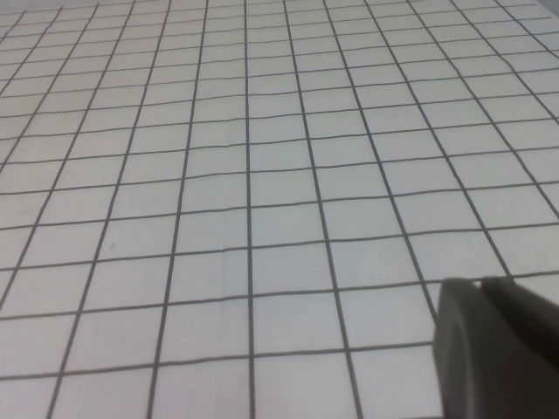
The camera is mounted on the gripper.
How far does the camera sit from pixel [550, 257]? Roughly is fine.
The depth is 0.31 metres.
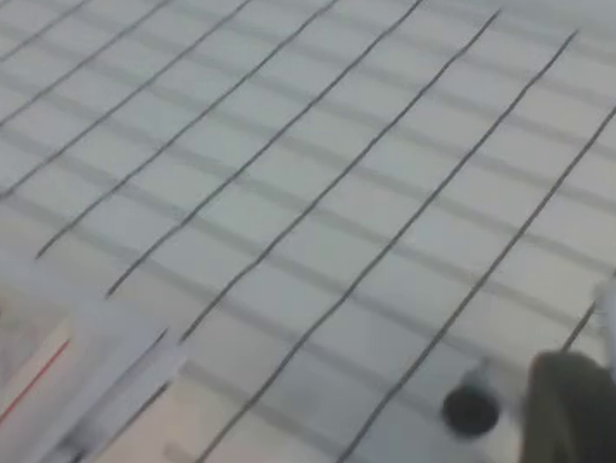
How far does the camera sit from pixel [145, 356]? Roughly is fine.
The depth is 0.44 metres.
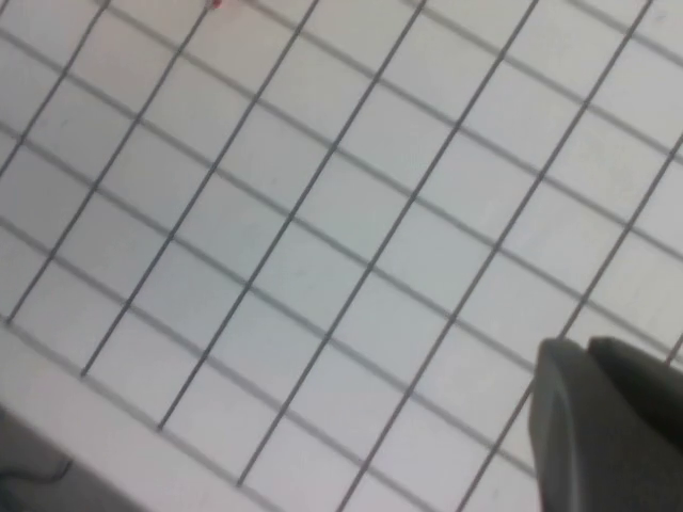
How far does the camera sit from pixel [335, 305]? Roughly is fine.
The depth is 0.33 metres.
